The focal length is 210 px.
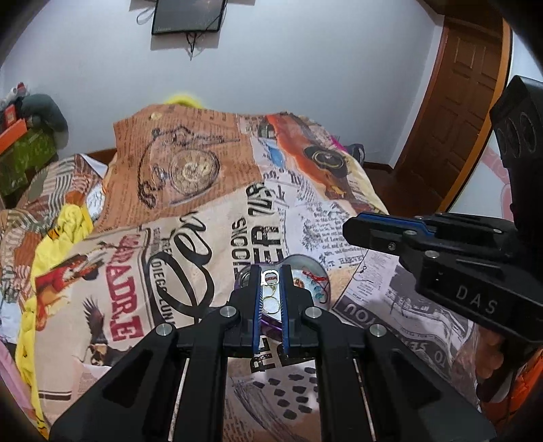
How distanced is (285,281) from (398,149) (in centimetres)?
235.1

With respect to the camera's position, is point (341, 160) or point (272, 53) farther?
point (272, 53)

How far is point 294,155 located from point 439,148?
1679mm

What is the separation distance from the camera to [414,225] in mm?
113

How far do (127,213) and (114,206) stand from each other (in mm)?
52

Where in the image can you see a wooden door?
(457, 101)

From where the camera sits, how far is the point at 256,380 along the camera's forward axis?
5.69 inches

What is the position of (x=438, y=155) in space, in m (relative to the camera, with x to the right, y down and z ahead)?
(1.516, -0.574, 1.385)

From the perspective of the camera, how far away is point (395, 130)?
1733 mm

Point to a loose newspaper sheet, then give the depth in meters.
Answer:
(390, 299), 0.232 meters

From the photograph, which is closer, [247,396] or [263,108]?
[247,396]

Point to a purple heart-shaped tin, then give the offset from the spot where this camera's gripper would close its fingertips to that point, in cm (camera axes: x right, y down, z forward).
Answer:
(305, 272), offset (3.9, 2.6, 10.1)

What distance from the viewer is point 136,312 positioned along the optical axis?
0.175 meters

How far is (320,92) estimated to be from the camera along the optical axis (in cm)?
131.0

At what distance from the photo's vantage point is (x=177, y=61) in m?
0.885

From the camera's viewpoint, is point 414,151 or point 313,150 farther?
point 414,151

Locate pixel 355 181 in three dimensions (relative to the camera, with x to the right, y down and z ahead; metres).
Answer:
(0.275, -0.124, 0.644)

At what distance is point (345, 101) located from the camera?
140.5 cm

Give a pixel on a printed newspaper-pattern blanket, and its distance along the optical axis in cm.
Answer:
(203, 190), 45.6 cm

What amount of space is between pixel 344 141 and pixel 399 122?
0.718 m

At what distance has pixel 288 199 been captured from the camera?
1.313ft
